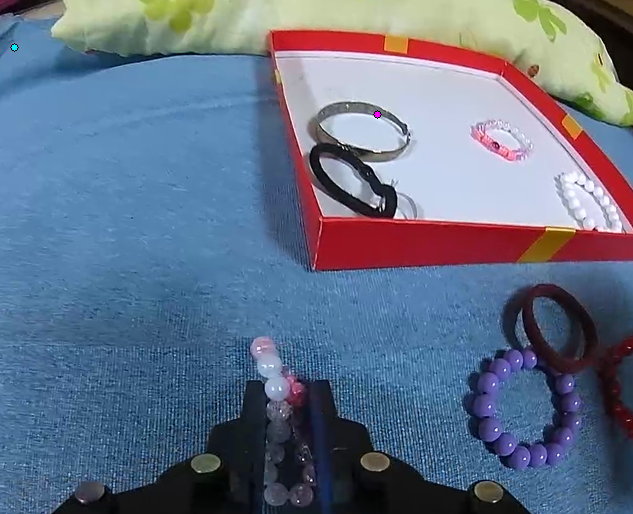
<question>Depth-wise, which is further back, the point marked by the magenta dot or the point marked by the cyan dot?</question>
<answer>the point marked by the cyan dot</answer>
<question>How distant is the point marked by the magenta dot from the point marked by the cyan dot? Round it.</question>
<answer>48 cm</answer>
